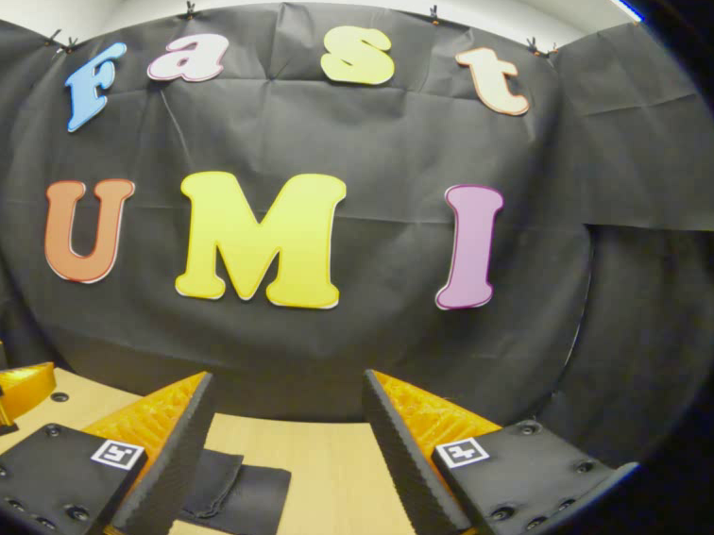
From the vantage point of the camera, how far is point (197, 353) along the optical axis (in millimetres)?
584

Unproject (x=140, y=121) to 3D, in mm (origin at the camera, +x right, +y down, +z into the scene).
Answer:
(-491, -399, 496)

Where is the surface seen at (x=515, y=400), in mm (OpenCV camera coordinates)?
(513, 455, 754)

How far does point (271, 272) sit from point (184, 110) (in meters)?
0.49

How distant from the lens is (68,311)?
465 millimetres

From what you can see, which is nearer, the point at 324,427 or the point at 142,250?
the point at 142,250

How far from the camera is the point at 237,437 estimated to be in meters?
0.56

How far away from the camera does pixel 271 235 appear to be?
59.6 centimetres

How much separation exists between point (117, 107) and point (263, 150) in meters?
0.42

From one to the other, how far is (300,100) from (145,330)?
0.72 meters

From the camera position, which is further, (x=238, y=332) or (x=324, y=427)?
(x=324, y=427)

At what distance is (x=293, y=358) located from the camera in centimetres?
61.7

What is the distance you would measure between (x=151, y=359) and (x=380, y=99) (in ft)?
2.96

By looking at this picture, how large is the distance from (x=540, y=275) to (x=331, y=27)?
0.98 meters

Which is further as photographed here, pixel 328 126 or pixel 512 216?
pixel 512 216

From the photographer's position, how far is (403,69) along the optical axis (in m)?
0.65

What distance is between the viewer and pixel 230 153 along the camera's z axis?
575 mm

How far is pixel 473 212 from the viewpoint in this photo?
0.67m

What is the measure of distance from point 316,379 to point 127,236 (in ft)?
1.87

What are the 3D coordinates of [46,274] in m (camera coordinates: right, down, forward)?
(-0.718, 0.032, 0.427)

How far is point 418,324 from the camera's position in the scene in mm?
669
